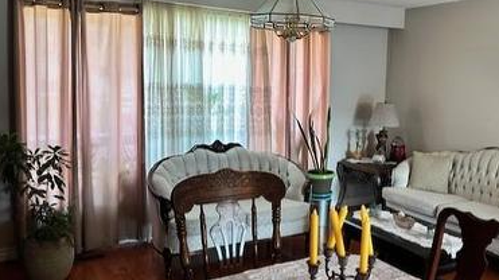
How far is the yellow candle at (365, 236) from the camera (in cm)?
139.2
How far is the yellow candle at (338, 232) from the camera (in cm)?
139.9
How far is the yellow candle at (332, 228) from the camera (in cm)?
141.6
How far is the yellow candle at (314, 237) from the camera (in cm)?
144.1
